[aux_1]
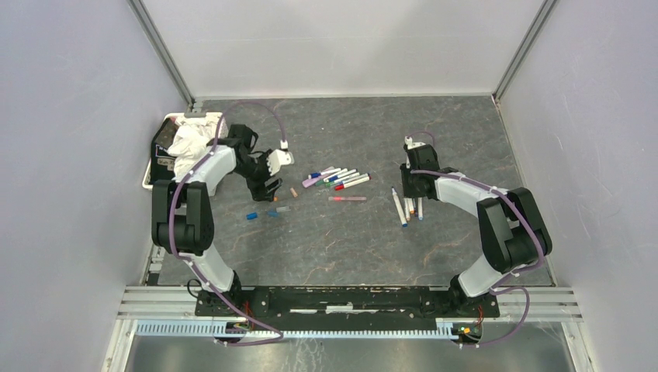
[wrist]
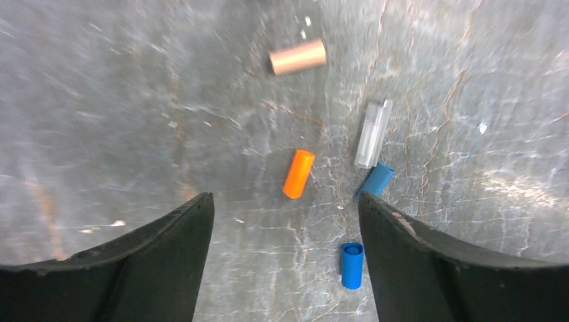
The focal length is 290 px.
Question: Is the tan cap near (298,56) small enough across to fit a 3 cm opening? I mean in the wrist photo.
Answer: Yes.

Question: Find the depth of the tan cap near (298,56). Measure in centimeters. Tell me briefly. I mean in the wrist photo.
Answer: From where the picture was taken, the tan cap near (298,56) is about 16.2 cm away.

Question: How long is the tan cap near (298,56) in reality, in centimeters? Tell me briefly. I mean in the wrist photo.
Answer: The estimated length of the tan cap near (298,56) is 3.2 cm.

